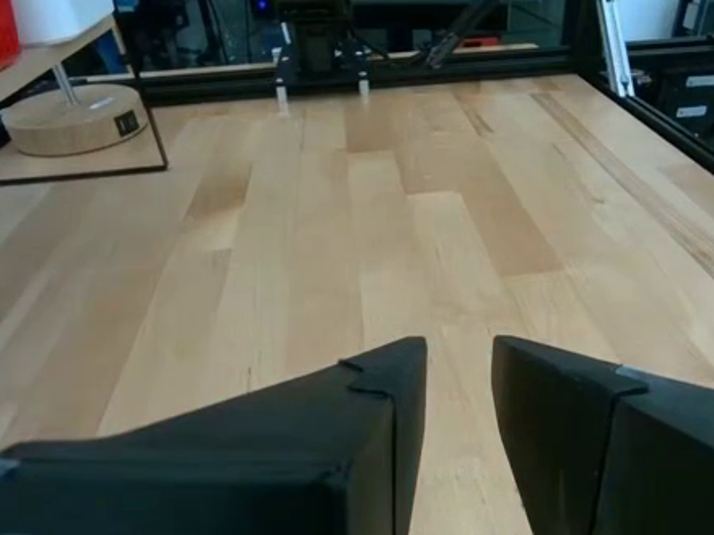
Distance from point [57, 204] to point [410, 274] (cm)?

35.9

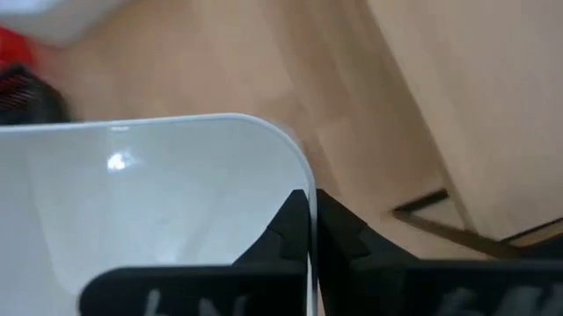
Distance from point [120, 175] to point [120, 252] (cm)?

4.2

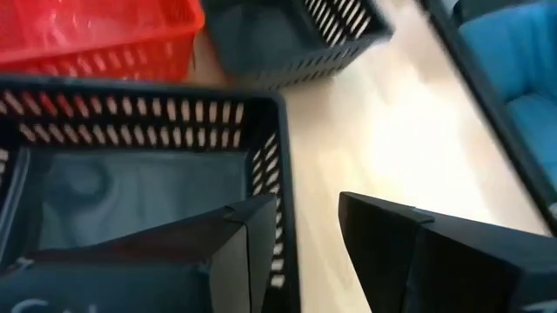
Distance from point [404, 142] to point [22, 155] (cm)?

26.1

